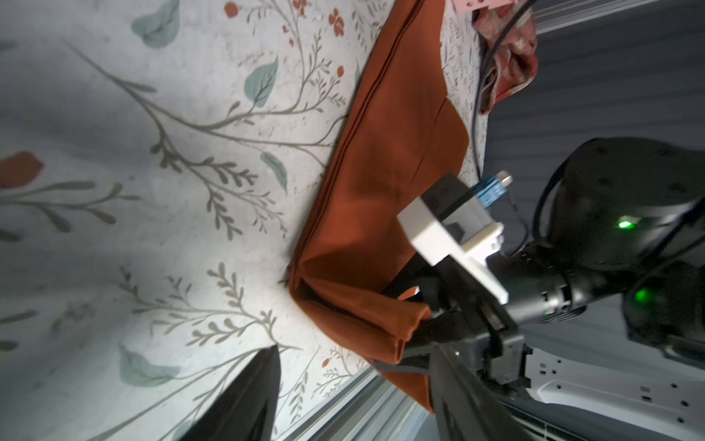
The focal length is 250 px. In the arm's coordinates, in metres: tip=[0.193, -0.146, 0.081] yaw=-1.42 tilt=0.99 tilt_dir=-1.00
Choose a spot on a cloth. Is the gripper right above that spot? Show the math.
Cloth: pixel (402, 144)
Spot straight below the gripper: (247, 308)
Offset right in the picture ≈ 0.176 m
Offset up in the picture ≈ 0.103 m
Picture right, in the arm's axes = (cos(yaw), sin(yaw)) = (cos(-1.42), sin(-1.42)) = (0.150, -0.989)
Picture up, in the arm's axes = (-sin(yaw), cos(yaw)) = (0.989, 0.150)
Move = offset right × picture right + offset up × picture up = 0.176 × (0.150, -0.989) + 0.103 × (0.989, 0.150) = (0.128, -0.159) m
New position = tip + move = (0.193, -0.146) + (0.128, -0.159) = (0.321, -0.305) m
Length of the move = √(0.128² + (-0.159)²) = 0.204 m
Lined up (within 0.02 m)? 0.204 ≥ 0.02, so no
